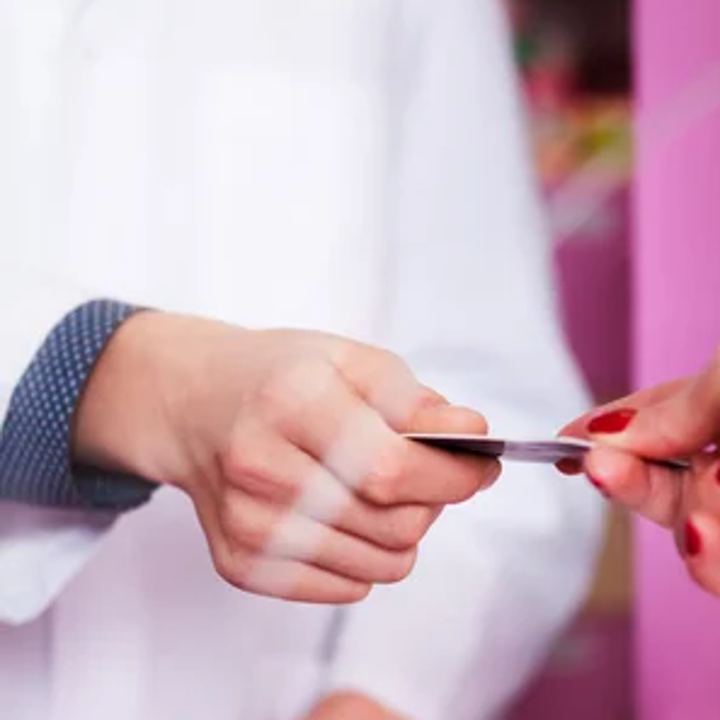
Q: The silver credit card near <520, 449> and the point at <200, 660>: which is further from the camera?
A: Probably the point at <200, 660>.
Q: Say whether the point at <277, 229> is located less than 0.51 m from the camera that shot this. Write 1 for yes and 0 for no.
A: 0
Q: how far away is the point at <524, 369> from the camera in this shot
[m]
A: Its depth is about 1.138 m.
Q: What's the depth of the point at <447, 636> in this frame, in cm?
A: Its depth is about 114.4 cm.
